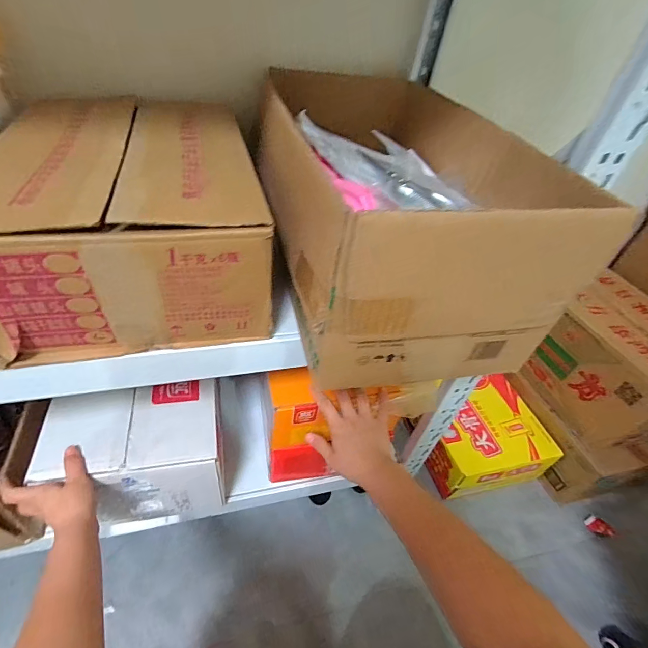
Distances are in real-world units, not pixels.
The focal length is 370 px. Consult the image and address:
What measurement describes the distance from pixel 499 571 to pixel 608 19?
0.517m

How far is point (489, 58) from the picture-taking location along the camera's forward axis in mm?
503

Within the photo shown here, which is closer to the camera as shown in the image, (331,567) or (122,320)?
(122,320)

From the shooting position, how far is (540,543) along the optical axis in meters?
0.966

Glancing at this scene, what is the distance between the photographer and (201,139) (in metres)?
0.434

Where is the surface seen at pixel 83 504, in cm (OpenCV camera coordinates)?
(-30.9, 23.2, 45.0)

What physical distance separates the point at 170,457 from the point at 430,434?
466 mm

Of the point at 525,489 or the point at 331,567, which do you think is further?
the point at 525,489

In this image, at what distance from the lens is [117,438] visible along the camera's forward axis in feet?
1.745

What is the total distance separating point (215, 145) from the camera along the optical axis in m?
0.428

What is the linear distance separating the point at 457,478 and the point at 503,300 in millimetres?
713

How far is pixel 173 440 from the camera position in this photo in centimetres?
54.6

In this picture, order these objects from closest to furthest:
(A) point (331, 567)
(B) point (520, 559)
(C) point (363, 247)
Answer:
(C) point (363, 247), (A) point (331, 567), (B) point (520, 559)

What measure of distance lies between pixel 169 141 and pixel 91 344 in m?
0.246

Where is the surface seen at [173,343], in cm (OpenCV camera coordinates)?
(-15.8, 2.0, 37.5)

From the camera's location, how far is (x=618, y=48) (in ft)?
1.136

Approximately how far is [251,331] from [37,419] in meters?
0.442

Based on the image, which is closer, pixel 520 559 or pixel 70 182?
pixel 70 182

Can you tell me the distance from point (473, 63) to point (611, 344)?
0.719 metres

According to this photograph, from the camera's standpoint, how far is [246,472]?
722mm

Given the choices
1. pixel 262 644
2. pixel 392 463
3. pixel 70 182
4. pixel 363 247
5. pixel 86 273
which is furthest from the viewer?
pixel 262 644

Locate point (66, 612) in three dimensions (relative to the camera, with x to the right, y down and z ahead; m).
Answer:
(-0.244, 0.273, 0.329)

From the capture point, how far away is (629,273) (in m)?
1.174
